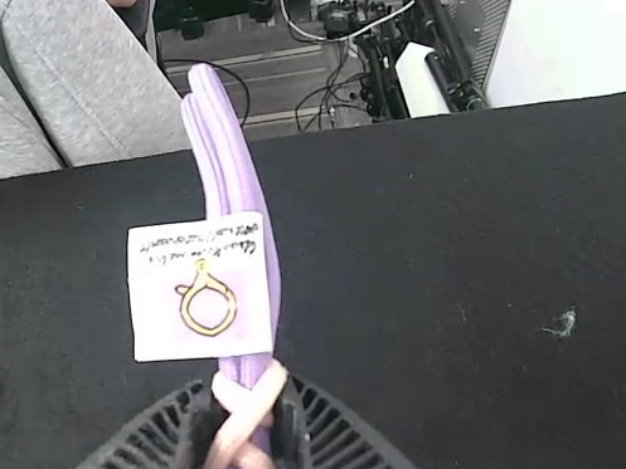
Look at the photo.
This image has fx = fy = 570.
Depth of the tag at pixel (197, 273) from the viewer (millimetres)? Approximately 127 millimetres.
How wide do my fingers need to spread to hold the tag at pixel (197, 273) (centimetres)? Looks like 3.2 centimetres.
